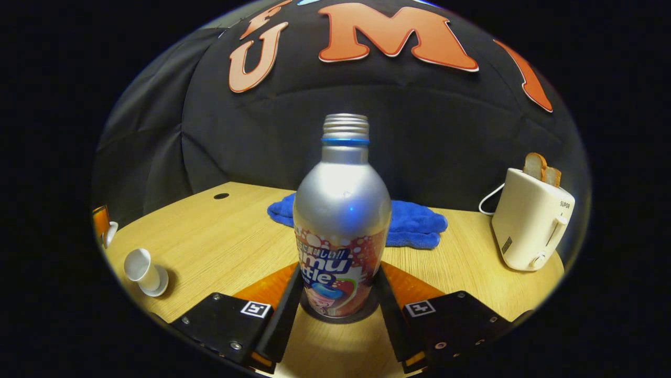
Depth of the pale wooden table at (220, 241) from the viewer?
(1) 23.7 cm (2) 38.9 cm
(1) 23.7 cm
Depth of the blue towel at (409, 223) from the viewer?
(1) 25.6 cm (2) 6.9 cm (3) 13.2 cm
(1) 25.6 cm
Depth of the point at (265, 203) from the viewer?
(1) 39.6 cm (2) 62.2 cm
(1) 39.6 cm
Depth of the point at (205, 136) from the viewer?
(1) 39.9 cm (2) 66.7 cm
(1) 39.9 cm
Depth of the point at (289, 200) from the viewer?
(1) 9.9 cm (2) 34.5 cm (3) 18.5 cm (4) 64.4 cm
(2) 34.5 cm
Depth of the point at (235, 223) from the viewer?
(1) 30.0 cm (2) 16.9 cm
(1) 30.0 cm
